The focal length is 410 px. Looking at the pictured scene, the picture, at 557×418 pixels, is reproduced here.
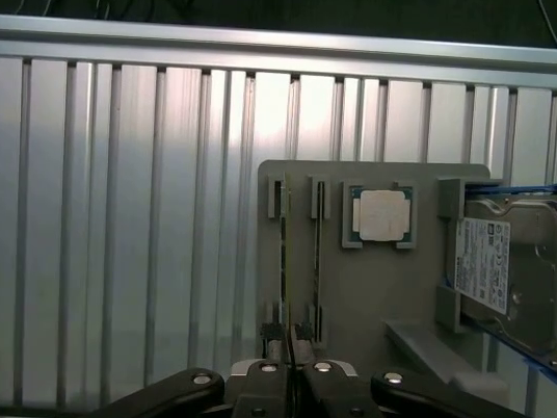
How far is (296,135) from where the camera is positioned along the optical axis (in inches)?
14.51

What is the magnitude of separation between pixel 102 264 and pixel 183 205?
9.1 centimetres

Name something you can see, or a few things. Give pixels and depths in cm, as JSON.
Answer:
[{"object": "silver hard drive", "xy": [514, 267], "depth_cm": 26.2}]

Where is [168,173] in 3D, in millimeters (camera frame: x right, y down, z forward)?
(-99, -32, 365)

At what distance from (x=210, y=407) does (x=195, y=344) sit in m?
0.289

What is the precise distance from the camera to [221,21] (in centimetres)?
118.9

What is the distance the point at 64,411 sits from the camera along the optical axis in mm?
364

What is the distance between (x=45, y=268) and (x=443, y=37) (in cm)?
121.5

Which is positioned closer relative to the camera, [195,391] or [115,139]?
[195,391]

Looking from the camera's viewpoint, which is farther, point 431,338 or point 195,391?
point 431,338

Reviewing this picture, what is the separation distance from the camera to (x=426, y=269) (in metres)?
0.365

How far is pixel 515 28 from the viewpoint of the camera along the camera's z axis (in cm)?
120.7

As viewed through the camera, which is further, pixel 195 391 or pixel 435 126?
pixel 435 126

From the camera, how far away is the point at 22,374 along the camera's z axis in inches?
14.37

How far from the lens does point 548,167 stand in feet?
1.250

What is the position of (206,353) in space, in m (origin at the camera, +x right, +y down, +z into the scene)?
(-0.066, 0.131, 0.369)

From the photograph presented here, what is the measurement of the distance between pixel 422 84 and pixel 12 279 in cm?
41.1

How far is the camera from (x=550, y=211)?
234 mm
